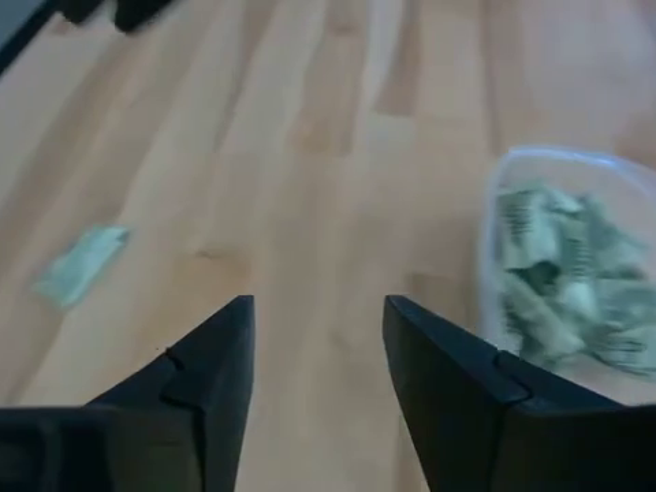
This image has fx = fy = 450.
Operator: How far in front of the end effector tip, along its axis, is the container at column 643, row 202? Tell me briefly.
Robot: Roughly 16.6 centimetres ahead of the tips.
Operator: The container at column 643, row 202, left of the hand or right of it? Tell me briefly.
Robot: Pretty sure it's right.
